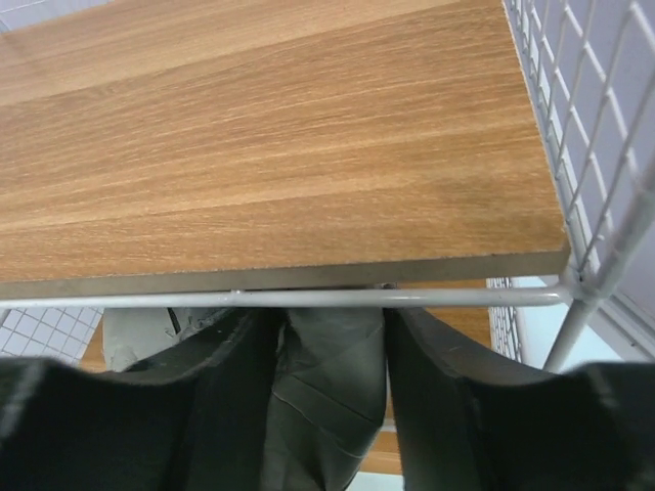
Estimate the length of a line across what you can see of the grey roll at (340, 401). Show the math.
True span ≈ 3.5 cm
Edge pixels: (271, 395), (384, 406)
Span in the image = √((384 - 271)² + (406 - 395)²) = 114 px
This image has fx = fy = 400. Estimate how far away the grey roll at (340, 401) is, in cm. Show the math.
Depth = focal length × true span / span in the image = 400 × 3.5 / 114 = 12.3 cm
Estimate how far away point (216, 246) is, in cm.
8.9
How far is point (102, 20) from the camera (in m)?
0.208
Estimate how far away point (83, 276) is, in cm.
9.6
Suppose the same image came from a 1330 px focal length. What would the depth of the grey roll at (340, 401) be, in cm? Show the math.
Depth = focal length × true span / span in the image = 1330 × 3.5 / 114 = 40.8 cm
